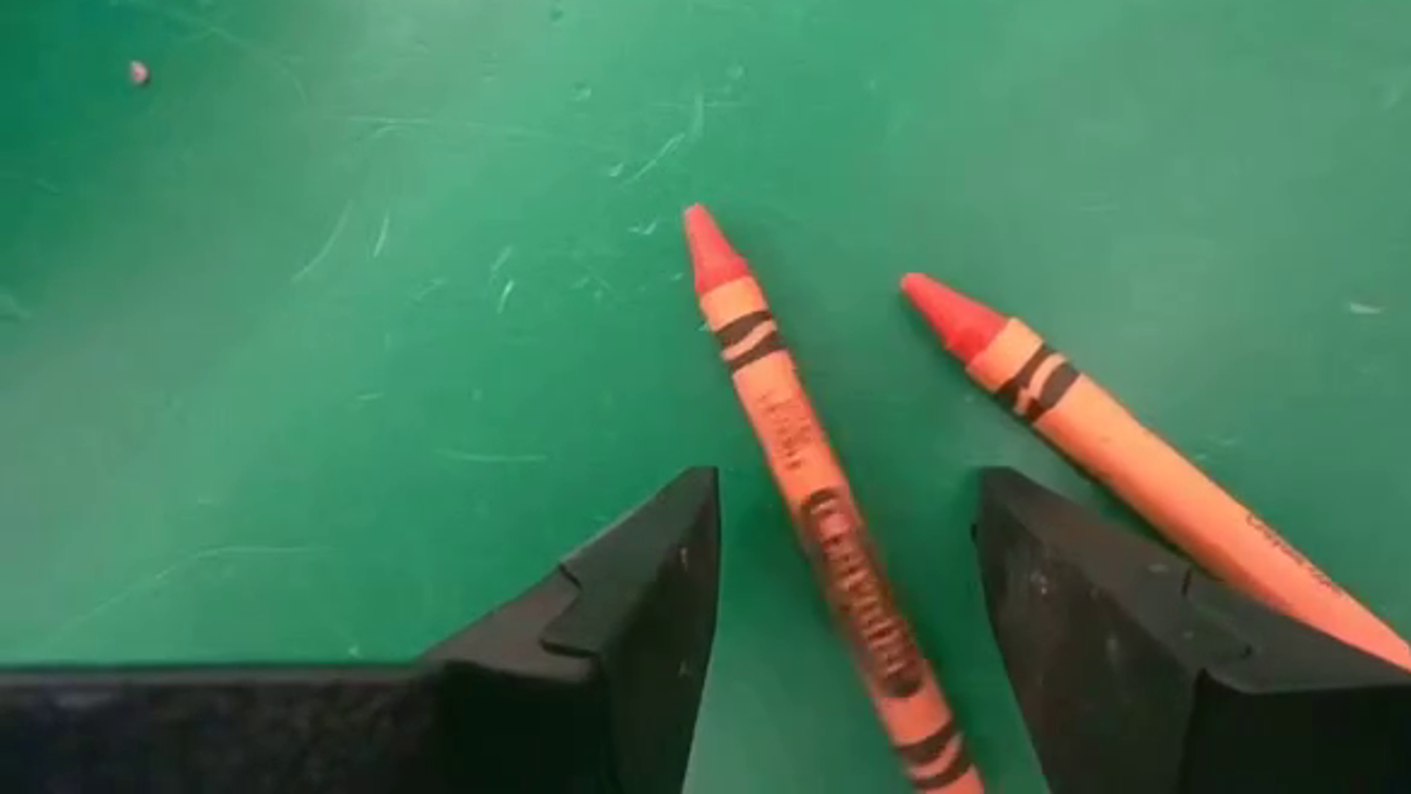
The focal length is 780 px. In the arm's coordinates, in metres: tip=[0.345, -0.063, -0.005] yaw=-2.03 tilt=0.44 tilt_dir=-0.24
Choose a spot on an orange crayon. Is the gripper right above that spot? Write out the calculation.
Orange crayon: pixel (811, 481)
Where the gripper would land: (851, 503)
Error right in the picture ≈ -0.005 m
Error up in the picture ≈ 0.003 m
Picture right, in the arm's axes = (cos(yaw), sin(yaw)) = (cos(-2.03), sin(-2.03)) = (-0.443, -0.896)
Picture up, in the arm's axes = (-sin(yaw), cos(yaw)) = (0.896, -0.443)
Move = error right × picture right + error up × picture up = -0.005 × (-0.443, -0.896) + 0.003 × (0.896, -0.443) = (0.005, 0.003) m
New position = tip + move = (0.345, -0.063) + (0.005, 0.003) = (0.350, -0.060) m
Distance to move = √(0.005² + 0.003²) = 0.006 m
Lined up (within 0.02 m)? 0.006 < 0.02, so yes
